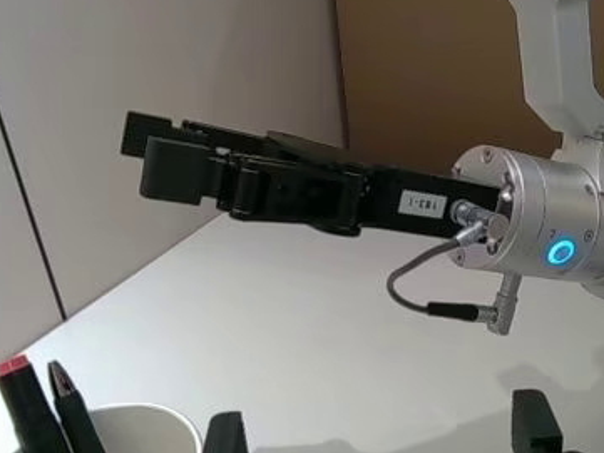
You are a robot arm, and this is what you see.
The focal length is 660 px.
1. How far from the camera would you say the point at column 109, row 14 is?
63.1cm.
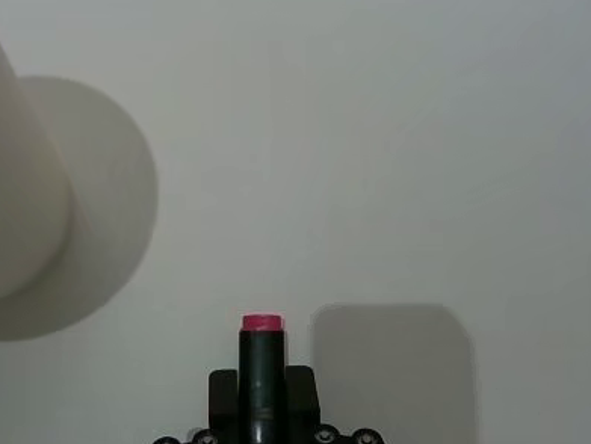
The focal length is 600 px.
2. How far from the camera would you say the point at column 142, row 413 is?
19.3cm.
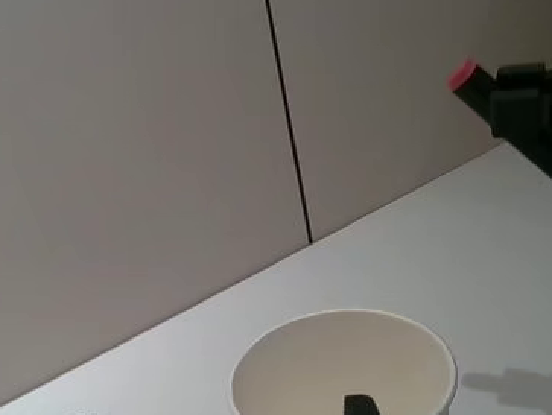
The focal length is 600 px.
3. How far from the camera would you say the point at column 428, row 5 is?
63.7cm.
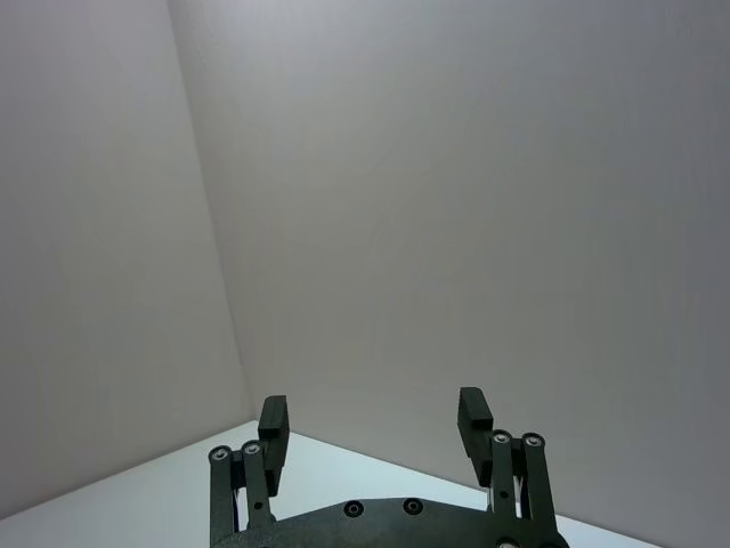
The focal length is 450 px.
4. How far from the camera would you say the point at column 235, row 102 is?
78.8cm.
